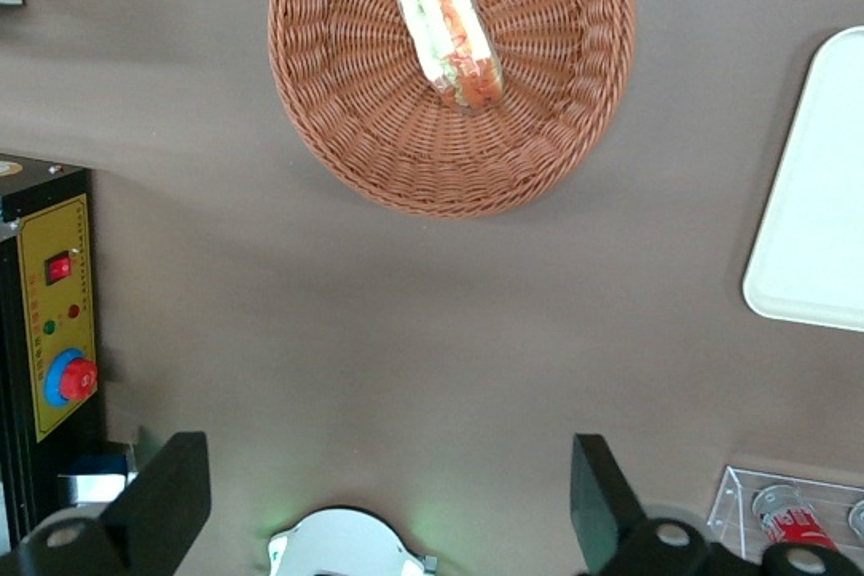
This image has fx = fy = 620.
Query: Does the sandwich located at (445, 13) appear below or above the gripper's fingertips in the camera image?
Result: Above
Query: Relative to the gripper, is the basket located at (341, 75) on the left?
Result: Yes
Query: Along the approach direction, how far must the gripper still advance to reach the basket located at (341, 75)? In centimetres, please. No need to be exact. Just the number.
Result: 42
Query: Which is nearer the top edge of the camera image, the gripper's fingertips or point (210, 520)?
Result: The gripper's fingertips
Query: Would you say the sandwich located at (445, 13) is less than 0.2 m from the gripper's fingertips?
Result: No
